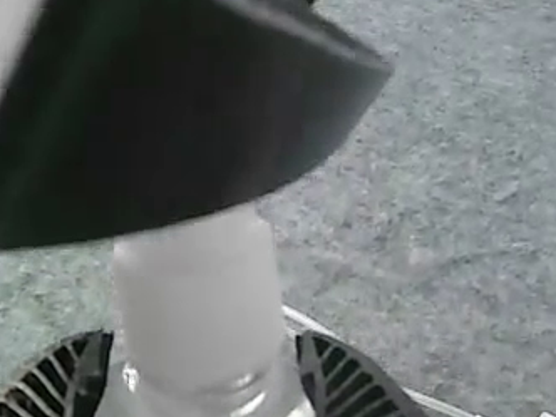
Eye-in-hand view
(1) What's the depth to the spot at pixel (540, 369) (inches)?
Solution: About 10.8 inches.
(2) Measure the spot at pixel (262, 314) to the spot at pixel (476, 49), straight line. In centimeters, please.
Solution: About 29.4 centimeters.
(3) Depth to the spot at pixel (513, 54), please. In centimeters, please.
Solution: About 37.8 centimeters.
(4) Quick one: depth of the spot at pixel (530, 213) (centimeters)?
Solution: About 31.4 centimeters.
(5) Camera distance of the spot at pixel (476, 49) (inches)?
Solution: About 14.9 inches.
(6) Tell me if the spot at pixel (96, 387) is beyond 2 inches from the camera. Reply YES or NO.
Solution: YES.
